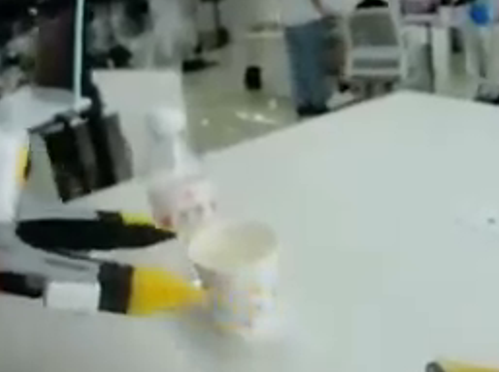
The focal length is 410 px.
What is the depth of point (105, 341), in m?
0.349
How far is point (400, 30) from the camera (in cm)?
243.3
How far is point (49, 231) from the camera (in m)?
0.287
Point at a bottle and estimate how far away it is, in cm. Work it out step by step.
Pixel: (179, 188)
Endpoints: (181, 111), (181, 235)
Span in the image = 235 - 111 = 124 px
Real span ≈ 11.0 cm
Distance from the camera = focal length · real span / span in the image = 410 · 11.0 / 124 = 36.4 cm
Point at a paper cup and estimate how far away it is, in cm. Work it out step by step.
Pixel: (232, 254)
Endpoints: (232, 221), (235, 333)
Span in the image = √((235 - 232)² + (333 - 221)²) = 112 px
Real span ≈ 9.5 cm
Distance from the camera = focal length · real span / span in the image = 410 · 9.5 / 112 = 34.8 cm
